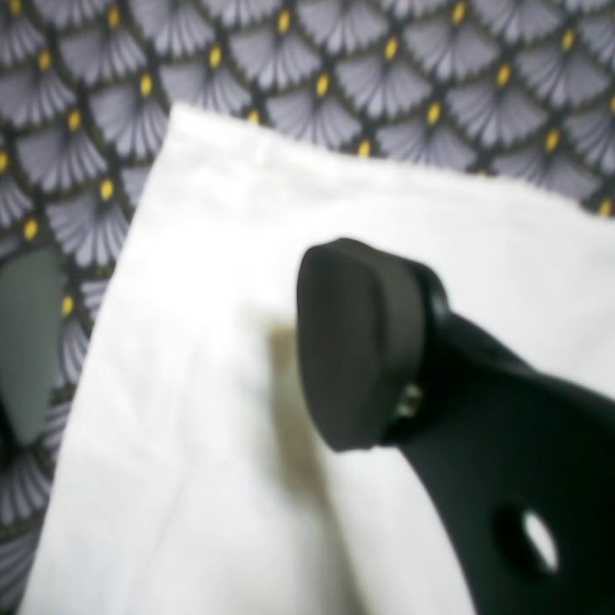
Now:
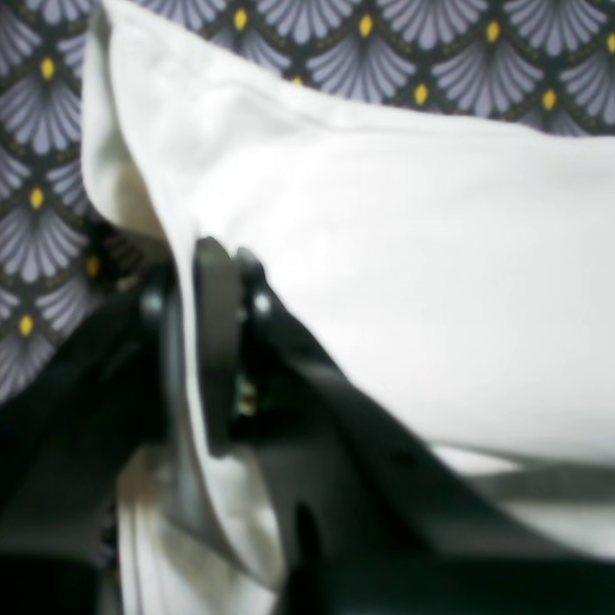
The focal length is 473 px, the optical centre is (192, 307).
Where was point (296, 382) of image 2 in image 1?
on the gripper
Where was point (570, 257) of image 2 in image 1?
out of view
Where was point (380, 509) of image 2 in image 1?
on the gripper
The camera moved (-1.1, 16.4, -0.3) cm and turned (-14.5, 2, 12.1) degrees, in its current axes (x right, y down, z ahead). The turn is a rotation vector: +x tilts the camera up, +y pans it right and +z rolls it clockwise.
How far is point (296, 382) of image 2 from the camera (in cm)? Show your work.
In image 1: it moves with the camera, so can't triangulate
Depth by eye ≈ 8.0 cm
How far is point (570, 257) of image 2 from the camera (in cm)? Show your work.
In image 1: out of view, so can't triangulate
Depth by eye ≈ 14.1 cm
